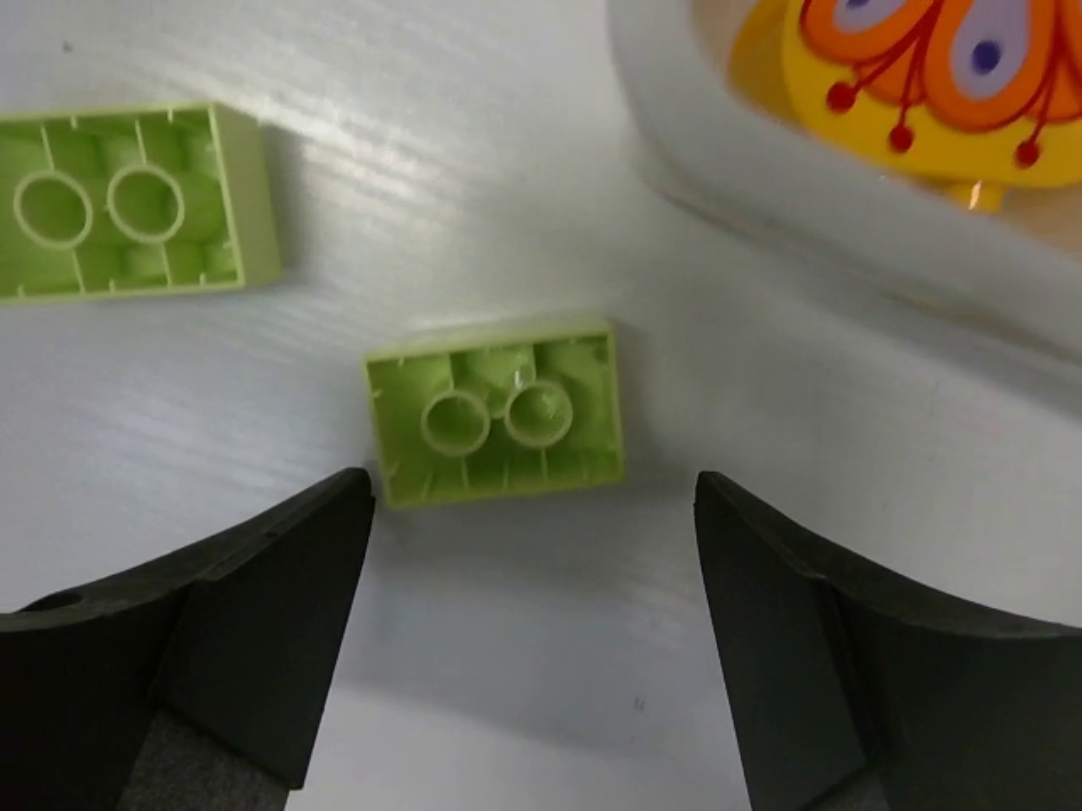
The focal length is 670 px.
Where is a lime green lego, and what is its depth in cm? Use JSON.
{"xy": [494, 414], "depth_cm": 12.9}
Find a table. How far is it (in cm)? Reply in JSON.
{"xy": [541, 729], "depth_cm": 17.1}
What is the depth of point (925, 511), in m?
0.159
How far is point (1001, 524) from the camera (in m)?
0.161
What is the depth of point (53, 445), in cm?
14.5
